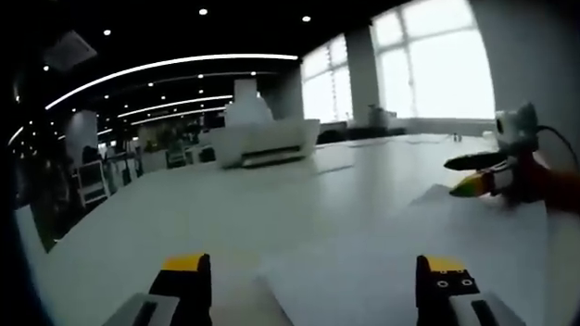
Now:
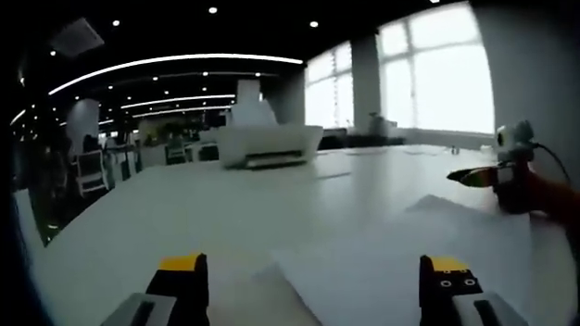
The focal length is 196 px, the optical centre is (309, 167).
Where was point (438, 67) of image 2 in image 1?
[435, 54]
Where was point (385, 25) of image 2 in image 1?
[379, 15]
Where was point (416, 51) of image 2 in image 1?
[411, 40]
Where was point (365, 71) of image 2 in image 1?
[361, 63]
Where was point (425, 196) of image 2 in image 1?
[432, 186]
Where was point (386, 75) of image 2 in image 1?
[383, 65]
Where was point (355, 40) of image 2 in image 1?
[349, 32]
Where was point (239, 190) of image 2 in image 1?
[235, 190]
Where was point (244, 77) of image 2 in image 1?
[240, 77]
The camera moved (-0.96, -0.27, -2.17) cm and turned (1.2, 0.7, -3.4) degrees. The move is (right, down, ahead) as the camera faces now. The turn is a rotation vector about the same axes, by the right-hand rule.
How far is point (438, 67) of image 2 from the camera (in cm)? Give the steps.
Same point in image 1: (435, 54)
Lens distortion: too large to triangulate
Estimated depth ≈ 188.0 cm
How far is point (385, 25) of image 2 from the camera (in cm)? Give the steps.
Same point in image 1: (379, 15)
Lens distortion: too large to triangulate
Estimated depth ≈ 240.0 cm
